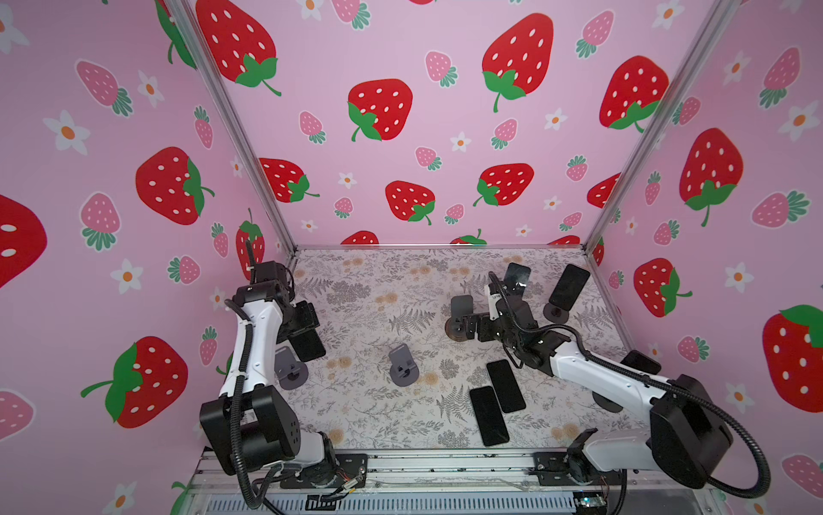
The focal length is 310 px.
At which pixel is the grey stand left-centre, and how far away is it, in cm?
(404, 372), 85.9 cm
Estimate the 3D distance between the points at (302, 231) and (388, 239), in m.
0.332
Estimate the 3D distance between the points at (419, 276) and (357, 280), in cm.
22.3
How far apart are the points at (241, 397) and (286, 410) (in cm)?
6.4
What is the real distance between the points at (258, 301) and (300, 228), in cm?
71.3
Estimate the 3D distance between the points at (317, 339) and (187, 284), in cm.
32.2
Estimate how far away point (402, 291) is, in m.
1.103
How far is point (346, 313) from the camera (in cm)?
104.5
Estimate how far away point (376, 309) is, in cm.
105.4
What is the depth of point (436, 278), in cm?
113.7
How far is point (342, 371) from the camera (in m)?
0.916
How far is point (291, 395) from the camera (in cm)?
87.5
